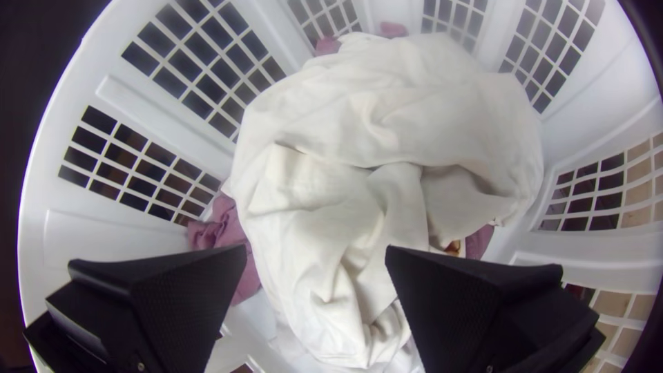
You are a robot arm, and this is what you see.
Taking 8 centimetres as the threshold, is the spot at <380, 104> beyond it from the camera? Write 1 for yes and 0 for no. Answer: 1
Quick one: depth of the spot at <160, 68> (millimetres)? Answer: 157
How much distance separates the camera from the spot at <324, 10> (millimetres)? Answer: 222
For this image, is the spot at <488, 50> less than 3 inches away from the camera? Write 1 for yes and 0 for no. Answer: 0
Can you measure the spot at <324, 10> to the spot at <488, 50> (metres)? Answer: 0.208
